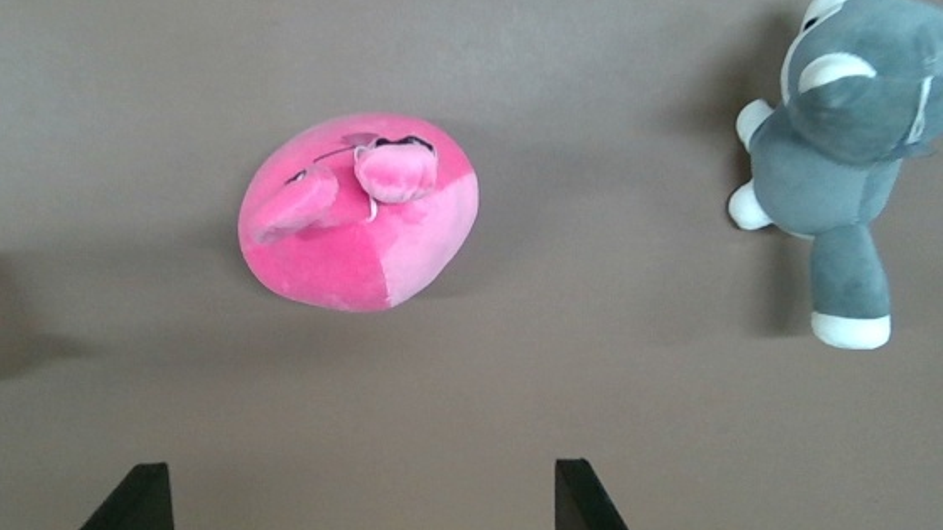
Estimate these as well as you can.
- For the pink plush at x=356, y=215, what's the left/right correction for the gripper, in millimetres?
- 20 mm left or so.
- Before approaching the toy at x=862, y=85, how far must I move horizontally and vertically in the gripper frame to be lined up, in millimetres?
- You'd move 303 mm right and 126 mm up.
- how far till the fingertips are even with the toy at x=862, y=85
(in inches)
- Approx. 10 in.
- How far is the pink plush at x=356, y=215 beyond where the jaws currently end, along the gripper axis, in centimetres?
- Roughly 27 cm ahead of the tips.
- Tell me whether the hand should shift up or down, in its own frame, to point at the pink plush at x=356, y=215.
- It's up.
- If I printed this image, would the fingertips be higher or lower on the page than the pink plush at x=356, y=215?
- The fingertips are lower in the image.
